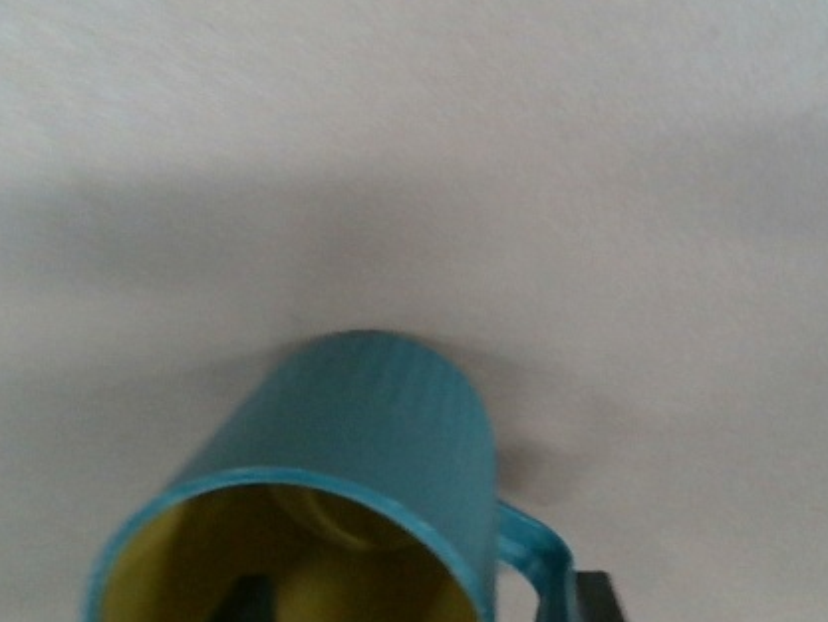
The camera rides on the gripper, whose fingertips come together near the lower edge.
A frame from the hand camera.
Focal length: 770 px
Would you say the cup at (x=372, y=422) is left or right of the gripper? left
